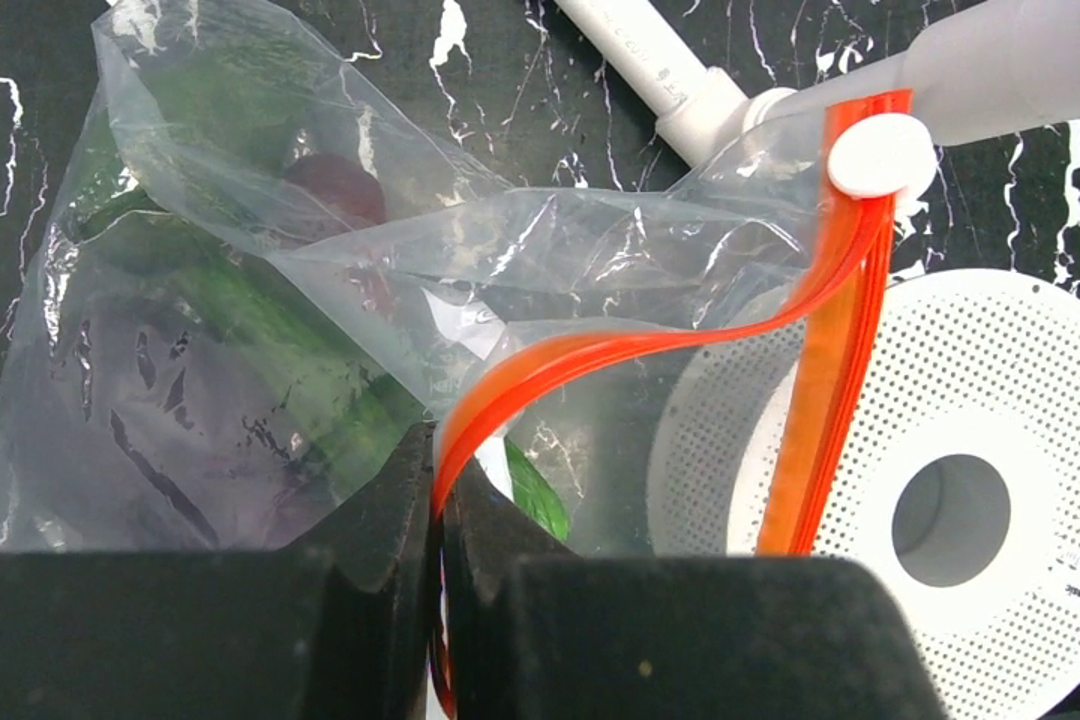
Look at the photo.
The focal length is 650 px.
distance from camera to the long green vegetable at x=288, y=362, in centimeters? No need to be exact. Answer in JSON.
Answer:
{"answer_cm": 25}
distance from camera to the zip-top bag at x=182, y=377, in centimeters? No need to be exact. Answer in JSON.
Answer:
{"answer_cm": 25}
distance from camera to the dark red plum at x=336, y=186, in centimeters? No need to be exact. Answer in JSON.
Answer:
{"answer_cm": 25}
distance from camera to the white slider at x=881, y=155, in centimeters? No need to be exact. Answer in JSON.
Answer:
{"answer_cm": 12}
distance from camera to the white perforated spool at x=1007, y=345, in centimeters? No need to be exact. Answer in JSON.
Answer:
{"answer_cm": 25}
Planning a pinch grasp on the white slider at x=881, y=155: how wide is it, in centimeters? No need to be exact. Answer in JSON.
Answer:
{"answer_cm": 2}
